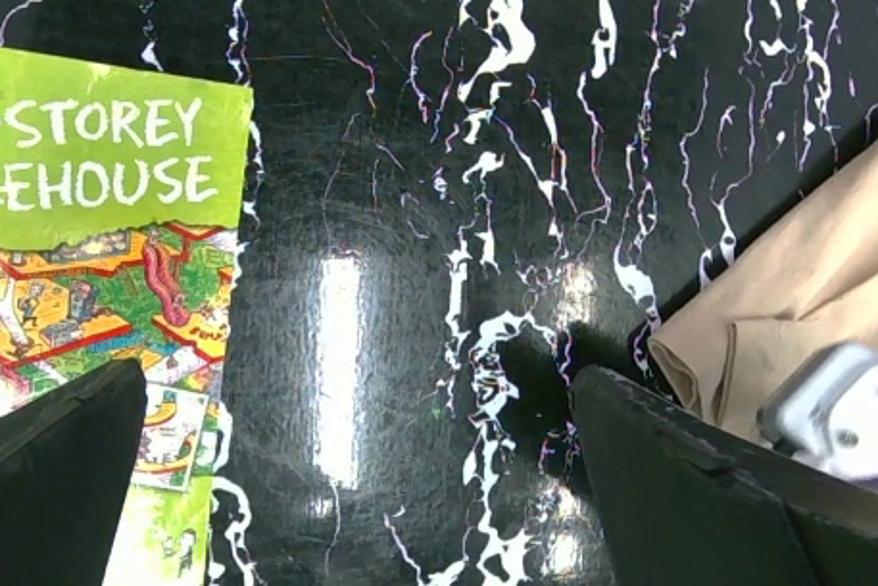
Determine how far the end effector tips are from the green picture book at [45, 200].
17.0cm away.
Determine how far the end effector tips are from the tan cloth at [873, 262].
37.6cm away.
